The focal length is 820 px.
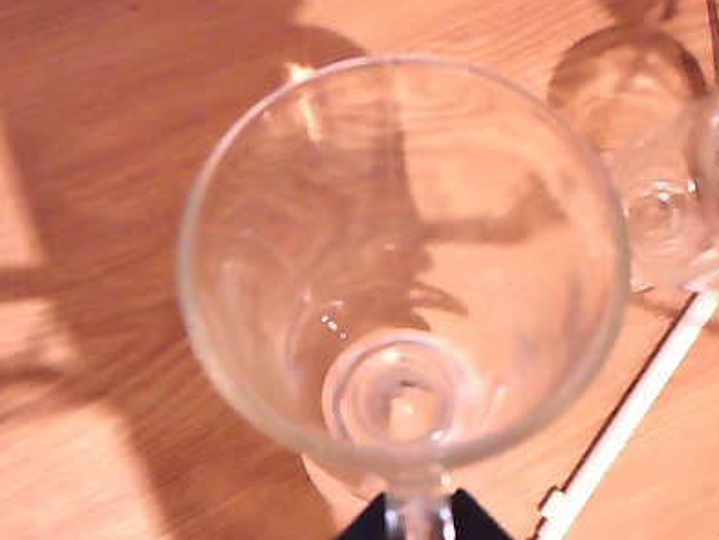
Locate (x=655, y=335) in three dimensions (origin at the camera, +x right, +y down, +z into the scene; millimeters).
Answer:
(112, 25, 307)

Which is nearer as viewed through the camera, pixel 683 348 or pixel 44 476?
pixel 44 476

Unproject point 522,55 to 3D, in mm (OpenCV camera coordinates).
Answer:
(60, -78, 308)

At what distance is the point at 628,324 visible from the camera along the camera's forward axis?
0.306m

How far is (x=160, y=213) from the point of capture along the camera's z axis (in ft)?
0.944

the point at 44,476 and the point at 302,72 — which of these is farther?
the point at 302,72

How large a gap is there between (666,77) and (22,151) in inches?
9.08

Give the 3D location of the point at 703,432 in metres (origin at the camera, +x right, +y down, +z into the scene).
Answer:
(0.131, 0.062, 0.306)

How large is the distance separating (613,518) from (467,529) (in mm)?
213

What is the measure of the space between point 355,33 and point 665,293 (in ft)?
0.487

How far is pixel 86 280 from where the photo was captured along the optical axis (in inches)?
11.13

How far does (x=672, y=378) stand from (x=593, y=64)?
12.1cm

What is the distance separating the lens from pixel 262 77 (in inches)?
11.65

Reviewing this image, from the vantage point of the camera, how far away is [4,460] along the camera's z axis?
27.4cm

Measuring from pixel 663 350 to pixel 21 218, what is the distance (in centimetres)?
23.0

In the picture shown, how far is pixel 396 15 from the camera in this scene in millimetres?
304

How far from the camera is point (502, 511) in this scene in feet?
0.964

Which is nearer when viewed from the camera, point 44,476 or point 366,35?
point 44,476

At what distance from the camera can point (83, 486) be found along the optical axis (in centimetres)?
27.7

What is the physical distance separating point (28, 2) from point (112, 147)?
5.3cm

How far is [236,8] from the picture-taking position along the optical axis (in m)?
0.297
